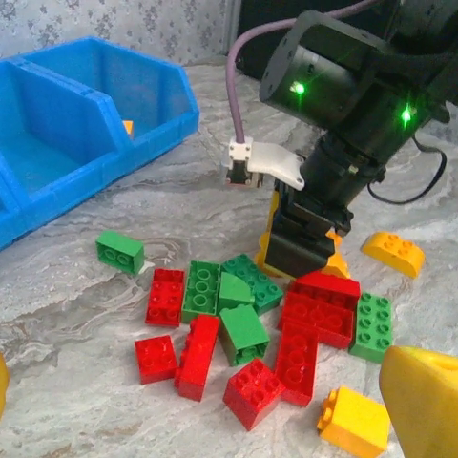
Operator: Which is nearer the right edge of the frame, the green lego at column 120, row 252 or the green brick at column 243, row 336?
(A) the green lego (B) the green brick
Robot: (B)
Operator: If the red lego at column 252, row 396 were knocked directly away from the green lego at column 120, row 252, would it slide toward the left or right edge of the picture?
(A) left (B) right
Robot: (B)
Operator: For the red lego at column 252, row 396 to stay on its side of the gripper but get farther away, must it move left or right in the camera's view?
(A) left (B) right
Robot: (B)
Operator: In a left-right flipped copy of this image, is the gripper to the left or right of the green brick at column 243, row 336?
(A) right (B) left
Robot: (A)
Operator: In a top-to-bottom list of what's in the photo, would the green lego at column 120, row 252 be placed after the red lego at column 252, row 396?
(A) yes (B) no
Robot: (B)
